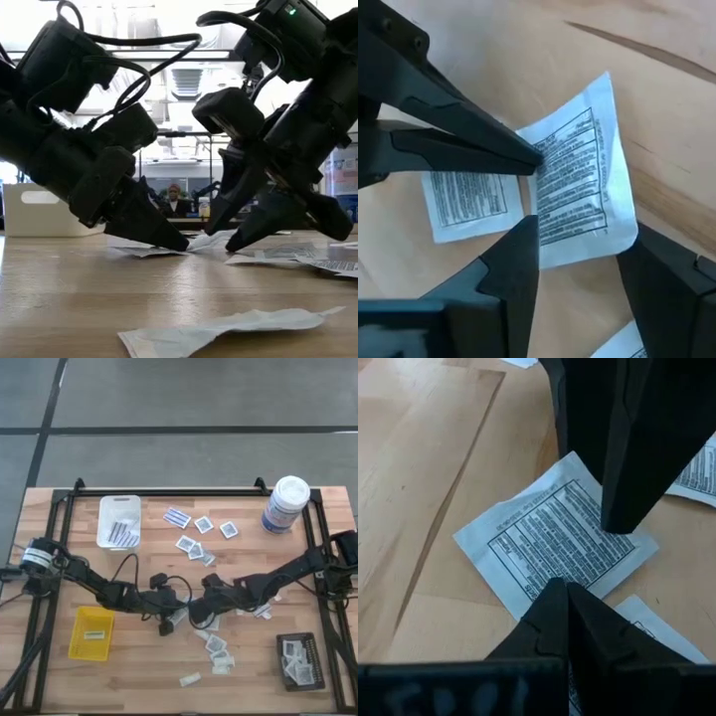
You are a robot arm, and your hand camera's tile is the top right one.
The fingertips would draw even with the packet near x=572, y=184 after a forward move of 1.1 centimeters.
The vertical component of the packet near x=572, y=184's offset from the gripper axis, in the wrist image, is 1.3 centimeters up.
